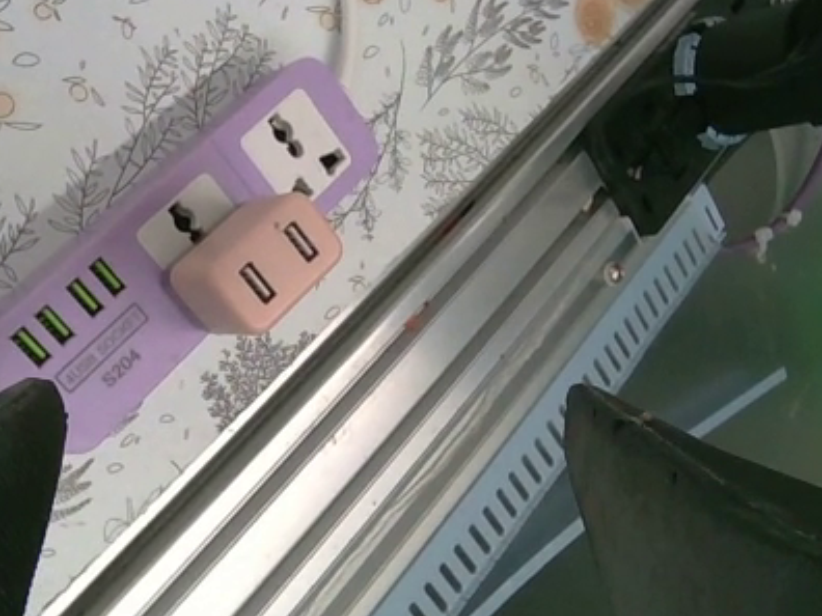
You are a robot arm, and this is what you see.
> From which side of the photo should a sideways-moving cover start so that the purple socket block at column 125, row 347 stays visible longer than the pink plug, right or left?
right
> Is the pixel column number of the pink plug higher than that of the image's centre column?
no
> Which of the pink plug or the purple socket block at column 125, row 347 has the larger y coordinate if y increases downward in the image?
the purple socket block
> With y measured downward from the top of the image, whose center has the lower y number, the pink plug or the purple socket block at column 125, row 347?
the pink plug
